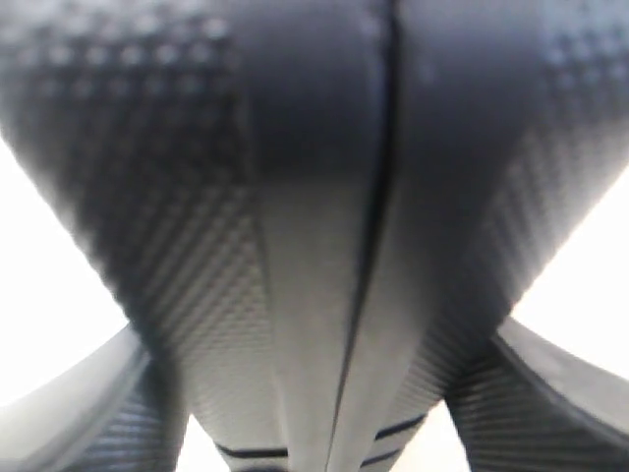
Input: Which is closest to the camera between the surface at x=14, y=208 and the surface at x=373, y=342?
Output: The surface at x=373, y=342.
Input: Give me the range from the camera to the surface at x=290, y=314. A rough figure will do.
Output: About 7 cm.
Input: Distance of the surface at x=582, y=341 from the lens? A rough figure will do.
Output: About 21 cm.
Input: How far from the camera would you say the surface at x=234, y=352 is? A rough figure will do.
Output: About 8 cm.
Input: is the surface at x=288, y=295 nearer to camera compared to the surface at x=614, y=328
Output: Yes.
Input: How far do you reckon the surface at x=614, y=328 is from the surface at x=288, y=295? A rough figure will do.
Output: About 20 cm.
